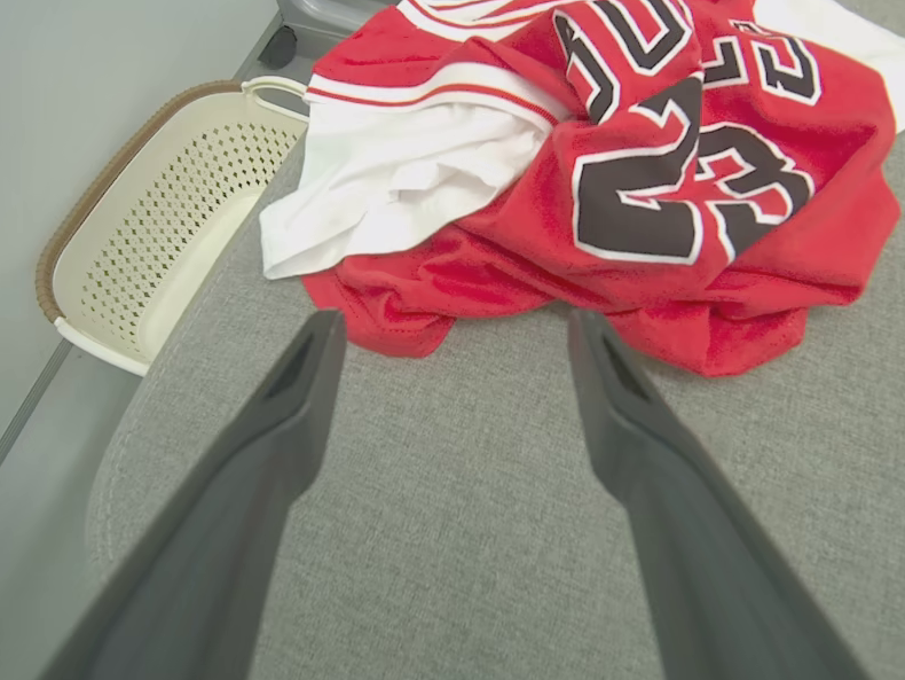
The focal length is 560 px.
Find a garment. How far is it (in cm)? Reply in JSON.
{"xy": [579, 133], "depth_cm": 18.0}
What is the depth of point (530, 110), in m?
0.226
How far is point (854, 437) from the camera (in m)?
0.200
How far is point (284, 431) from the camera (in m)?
0.075
